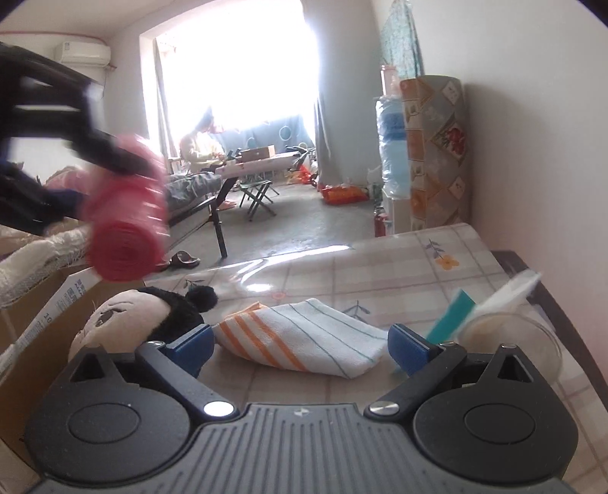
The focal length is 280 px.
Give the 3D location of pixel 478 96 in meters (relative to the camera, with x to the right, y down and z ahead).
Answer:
(0.500, -0.468, 0.597)

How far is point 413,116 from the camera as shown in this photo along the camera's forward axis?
728 mm

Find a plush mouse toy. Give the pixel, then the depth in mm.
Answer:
[129,315], 186 mm

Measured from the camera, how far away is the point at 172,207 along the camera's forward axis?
1056mm

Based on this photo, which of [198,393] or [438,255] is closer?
[198,393]

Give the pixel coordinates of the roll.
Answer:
(125,236)

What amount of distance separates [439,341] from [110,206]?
0.721 feet

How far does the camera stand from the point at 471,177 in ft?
2.450

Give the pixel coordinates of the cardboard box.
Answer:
[57,300]

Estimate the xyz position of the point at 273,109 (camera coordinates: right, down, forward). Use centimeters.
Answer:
(-42.8, -206.8, 350.9)

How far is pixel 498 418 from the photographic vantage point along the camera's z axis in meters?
0.045

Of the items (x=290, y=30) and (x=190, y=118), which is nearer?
(x=290, y=30)

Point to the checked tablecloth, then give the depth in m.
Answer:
(399, 274), 0.373 m

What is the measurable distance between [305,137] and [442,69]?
3.007 meters

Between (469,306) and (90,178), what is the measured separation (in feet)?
0.819

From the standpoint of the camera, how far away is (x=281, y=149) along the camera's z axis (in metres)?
3.715

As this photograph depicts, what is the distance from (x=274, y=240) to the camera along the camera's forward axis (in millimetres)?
1822

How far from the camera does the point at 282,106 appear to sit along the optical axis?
3.457 m

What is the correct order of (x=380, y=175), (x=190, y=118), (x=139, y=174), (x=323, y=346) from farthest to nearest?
1. (x=190, y=118)
2. (x=380, y=175)
3. (x=323, y=346)
4. (x=139, y=174)

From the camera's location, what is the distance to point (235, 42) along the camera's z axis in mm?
2846

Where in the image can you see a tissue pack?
(509,296)

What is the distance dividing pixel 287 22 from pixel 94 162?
3.727 metres
